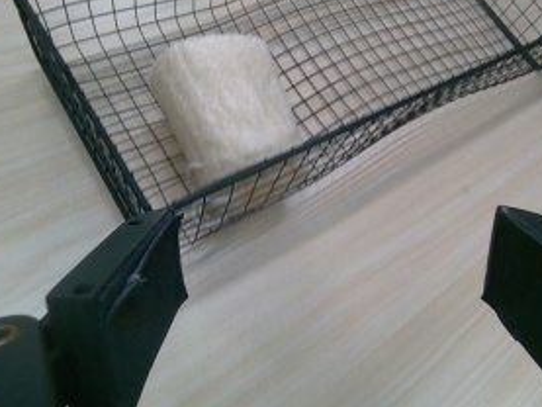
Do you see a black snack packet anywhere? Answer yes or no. no
From this vantage point, how far off is the roll? 7.8 inches
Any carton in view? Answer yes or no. no
What depth would a depth sensor at the camera report for the surface at column 494, row 368? 9.7 inches
